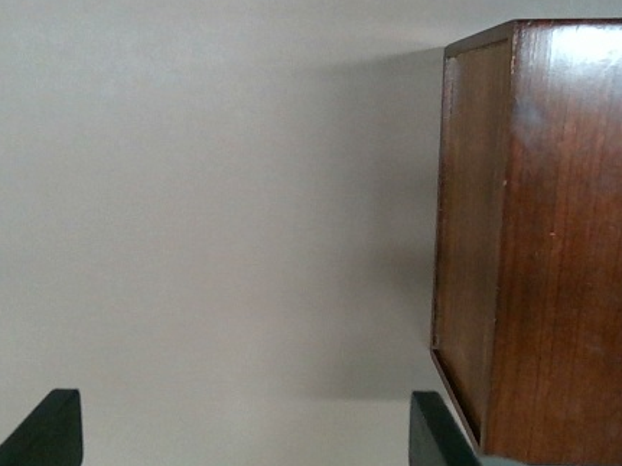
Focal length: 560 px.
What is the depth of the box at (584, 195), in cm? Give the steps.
Physical span: about 33.6 cm
Edges: (584, 20), (584, 463)
Apparent span = 463 - 20 = 443 px
Distance from the camera = focal length * physical span / apparent span = 560 * 33.6 / 443 = 42.5 cm
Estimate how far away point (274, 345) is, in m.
0.662
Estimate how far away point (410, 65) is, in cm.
59.2
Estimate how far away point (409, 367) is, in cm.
65.7
